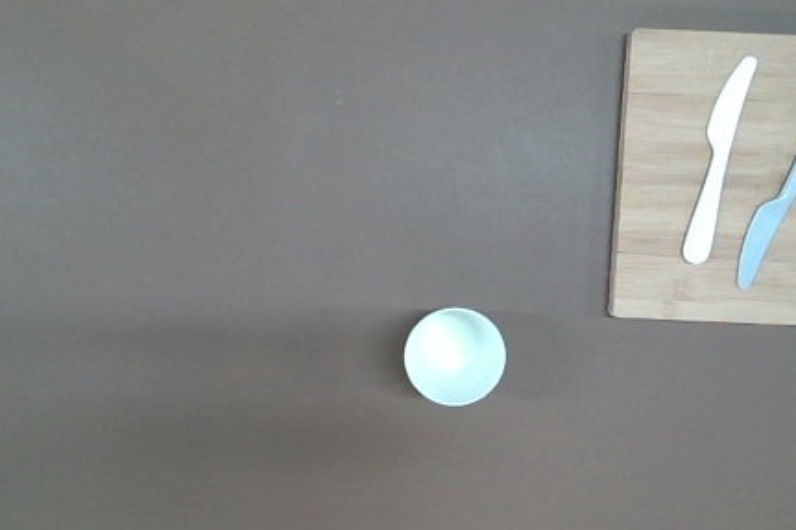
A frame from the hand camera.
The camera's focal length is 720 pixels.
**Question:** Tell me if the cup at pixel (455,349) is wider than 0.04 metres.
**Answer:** yes

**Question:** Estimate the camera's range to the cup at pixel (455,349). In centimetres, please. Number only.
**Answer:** 59.3

